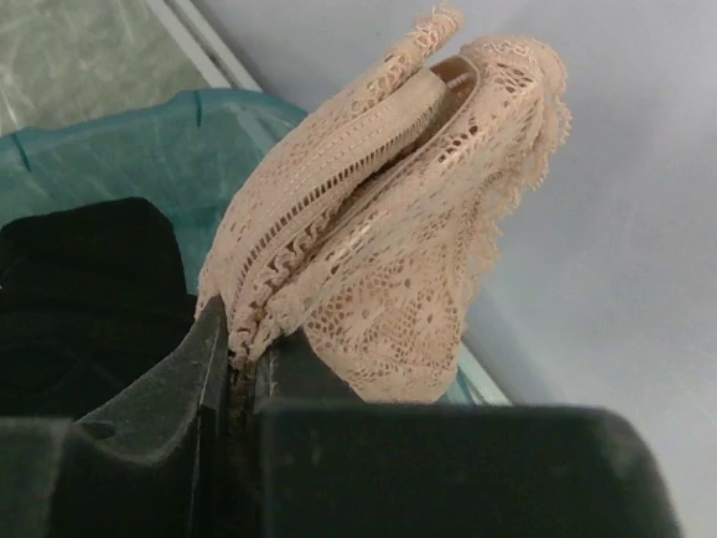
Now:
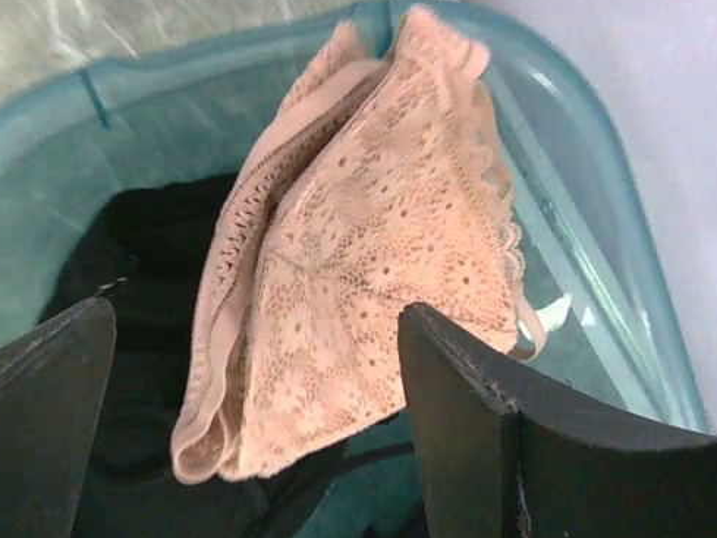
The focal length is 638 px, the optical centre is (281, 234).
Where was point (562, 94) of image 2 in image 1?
hidden
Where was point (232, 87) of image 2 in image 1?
[109, 145]
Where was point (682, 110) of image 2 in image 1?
hidden
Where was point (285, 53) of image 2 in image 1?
[139, 123]
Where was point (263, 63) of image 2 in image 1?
[126, 130]
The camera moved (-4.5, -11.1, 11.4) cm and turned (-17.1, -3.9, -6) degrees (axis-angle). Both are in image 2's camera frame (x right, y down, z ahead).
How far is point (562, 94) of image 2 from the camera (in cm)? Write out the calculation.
Match in image 1: hidden, so can't triangulate
Estimated depth ≈ 23.6 cm
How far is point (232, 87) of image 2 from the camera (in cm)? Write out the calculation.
Match in image 1: (109, 145)
Lens distortion: small
Without the rotation = (109, 145) rotated by (17.1, 3.9, 6) degrees = (162, -78)
Shift in y = -78 - 87 = -165 px
Pixels from centre = -78 - 234 = -312 px
Depth = (focal length × move down - pixels from centre × move ahead) / shift = (638 × (-11.1) - (-312) × 11.4) / (-165) = (-7081.8 - (-3556.8)) / (-165) = -3525 / (-165) = 21.4 cm
